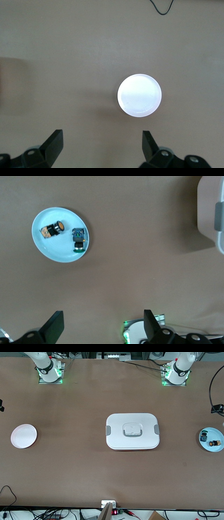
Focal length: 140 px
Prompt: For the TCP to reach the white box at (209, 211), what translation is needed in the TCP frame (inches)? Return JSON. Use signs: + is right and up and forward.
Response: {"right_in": 9.9, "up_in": 6.8, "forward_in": 7.3}

